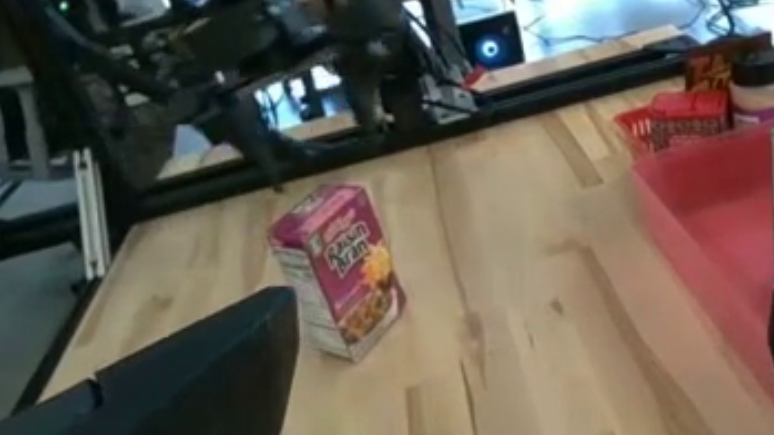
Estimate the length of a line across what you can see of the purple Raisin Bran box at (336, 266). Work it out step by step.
Real size ≈ 13.1 cm
Edges: (311, 196), (366, 351)
Apparent size = √((366 − 311)² + (351 − 196)²) = 164 px
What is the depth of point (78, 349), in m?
0.670
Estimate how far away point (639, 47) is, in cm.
96.4
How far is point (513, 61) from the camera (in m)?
2.625
